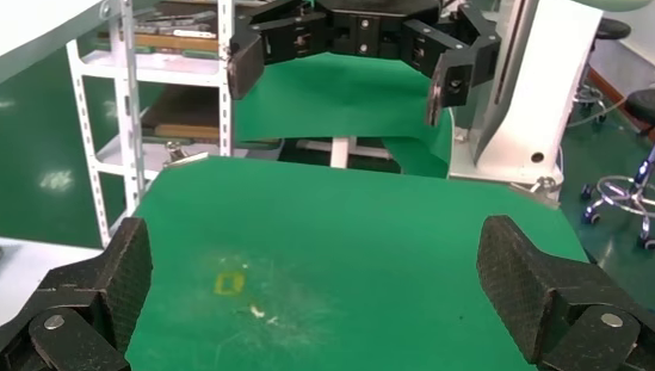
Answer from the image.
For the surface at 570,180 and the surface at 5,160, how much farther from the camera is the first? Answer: Around 0.50 m.
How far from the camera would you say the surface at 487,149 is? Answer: Around 2.10 m.
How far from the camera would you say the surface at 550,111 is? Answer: Around 1.98 m.
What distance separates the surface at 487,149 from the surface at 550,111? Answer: Around 0.26 m.
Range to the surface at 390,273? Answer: Around 0.62 m.
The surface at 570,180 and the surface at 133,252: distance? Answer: Around 3.00 m.
